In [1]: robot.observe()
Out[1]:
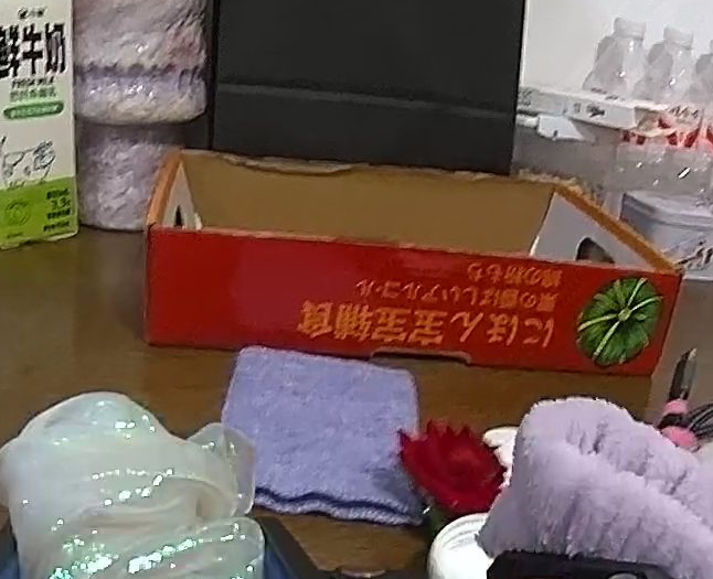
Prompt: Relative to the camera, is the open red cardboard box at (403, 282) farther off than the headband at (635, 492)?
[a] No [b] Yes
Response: [b]

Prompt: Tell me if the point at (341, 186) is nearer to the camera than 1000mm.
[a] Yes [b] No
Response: [a]

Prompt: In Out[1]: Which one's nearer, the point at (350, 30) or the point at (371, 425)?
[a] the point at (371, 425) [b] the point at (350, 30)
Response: [a]

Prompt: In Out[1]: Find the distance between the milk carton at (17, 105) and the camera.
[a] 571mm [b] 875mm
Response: [a]

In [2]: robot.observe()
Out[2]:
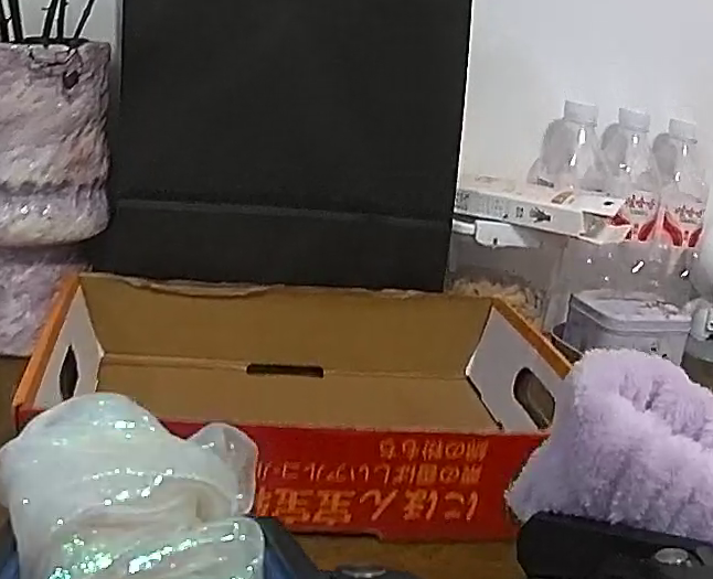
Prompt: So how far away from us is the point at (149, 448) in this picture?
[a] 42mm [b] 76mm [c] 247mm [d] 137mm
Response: [d]

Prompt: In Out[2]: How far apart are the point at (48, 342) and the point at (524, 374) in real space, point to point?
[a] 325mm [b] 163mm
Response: [a]

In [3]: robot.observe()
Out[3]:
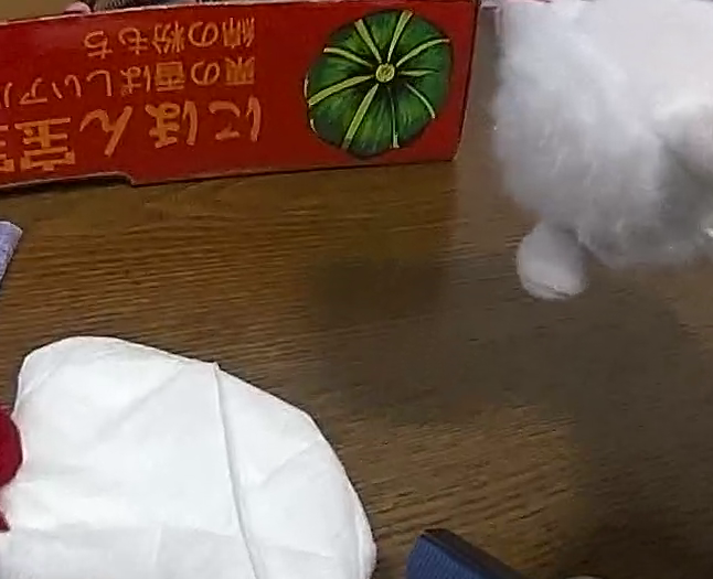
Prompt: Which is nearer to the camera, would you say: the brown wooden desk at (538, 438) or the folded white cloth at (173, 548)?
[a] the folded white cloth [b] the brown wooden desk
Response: [a]

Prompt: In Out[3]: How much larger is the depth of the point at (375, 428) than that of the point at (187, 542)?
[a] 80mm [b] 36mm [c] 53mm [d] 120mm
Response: [c]

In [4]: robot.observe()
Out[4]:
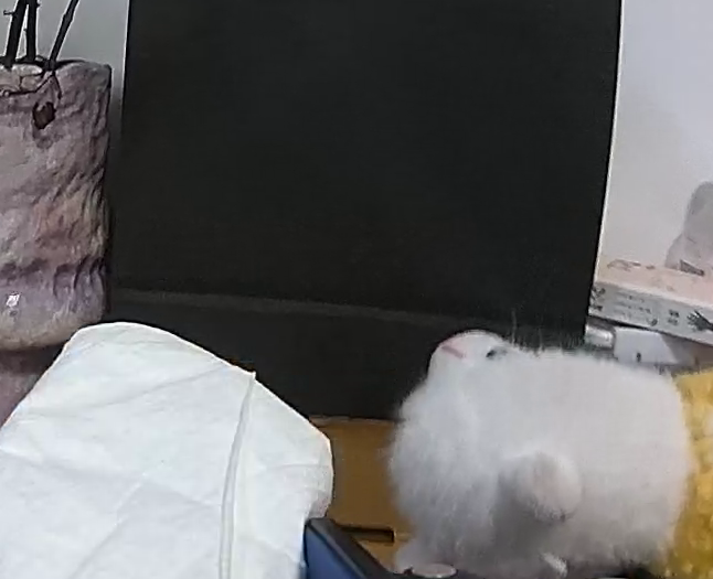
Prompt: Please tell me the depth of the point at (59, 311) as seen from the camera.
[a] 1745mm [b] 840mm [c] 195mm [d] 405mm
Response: [d]

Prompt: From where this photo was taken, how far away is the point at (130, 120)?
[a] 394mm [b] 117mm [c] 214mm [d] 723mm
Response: [a]

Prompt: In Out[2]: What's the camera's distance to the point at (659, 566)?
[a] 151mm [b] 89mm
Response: [a]

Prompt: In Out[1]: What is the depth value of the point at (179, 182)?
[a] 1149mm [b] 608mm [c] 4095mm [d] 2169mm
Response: [b]

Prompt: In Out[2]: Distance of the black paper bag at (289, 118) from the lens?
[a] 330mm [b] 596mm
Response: [b]

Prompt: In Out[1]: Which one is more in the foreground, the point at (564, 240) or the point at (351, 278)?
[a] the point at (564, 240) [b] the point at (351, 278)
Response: [b]

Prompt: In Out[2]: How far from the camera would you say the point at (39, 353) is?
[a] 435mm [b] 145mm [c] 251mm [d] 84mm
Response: [a]

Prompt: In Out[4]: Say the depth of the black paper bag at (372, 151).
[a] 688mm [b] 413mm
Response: [b]

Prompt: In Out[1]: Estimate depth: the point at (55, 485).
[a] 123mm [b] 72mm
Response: [a]

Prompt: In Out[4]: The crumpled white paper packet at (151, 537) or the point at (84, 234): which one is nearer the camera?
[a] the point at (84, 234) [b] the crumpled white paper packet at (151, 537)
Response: [b]

